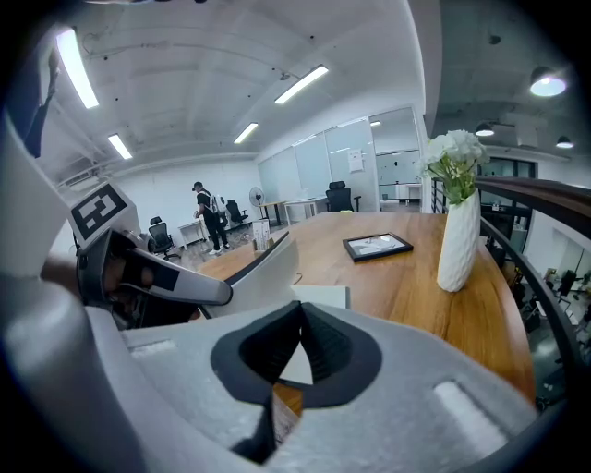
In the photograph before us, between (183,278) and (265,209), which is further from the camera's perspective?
(265,209)

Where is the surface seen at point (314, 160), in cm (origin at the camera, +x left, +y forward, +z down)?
(-45.3, 361.1, -205.0)

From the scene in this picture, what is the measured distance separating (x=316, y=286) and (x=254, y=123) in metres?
4.124

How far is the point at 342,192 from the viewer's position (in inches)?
109.31

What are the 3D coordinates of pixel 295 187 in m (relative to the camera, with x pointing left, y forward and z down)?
(0.069, 4.332, -1.499)

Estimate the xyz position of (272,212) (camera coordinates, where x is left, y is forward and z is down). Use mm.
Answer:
(957, 5204, -796)

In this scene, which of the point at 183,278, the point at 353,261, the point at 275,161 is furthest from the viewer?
the point at 275,161

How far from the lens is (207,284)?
116 millimetres

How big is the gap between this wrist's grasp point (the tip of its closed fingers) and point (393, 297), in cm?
25.8

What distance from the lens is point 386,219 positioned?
71.7cm

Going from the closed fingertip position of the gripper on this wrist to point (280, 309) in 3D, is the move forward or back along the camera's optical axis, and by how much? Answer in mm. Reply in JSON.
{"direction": "back", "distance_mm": 18}

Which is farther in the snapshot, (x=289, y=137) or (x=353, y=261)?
(x=289, y=137)

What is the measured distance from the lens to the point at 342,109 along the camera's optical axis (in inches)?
102.03

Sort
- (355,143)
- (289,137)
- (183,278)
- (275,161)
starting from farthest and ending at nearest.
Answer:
(275,161), (289,137), (355,143), (183,278)

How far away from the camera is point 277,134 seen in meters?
4.140

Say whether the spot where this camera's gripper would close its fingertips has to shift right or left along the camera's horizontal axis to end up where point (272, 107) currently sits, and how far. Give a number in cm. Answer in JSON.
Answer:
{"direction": "left", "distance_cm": 68.1}

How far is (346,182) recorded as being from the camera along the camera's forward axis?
321.6 cm

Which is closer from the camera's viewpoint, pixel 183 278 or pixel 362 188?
pixel 183 278

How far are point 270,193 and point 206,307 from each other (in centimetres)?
552.5

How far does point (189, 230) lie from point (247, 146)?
380.6 centimetres

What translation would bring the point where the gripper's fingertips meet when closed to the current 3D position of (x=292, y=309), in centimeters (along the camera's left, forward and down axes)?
(-0.3, -1.6, 0.0)

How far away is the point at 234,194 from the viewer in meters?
5.004

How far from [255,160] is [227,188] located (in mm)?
1726

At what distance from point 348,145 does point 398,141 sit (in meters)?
1.410

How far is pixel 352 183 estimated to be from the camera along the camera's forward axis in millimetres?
3137

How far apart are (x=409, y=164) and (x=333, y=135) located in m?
2.203

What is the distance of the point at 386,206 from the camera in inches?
153.11
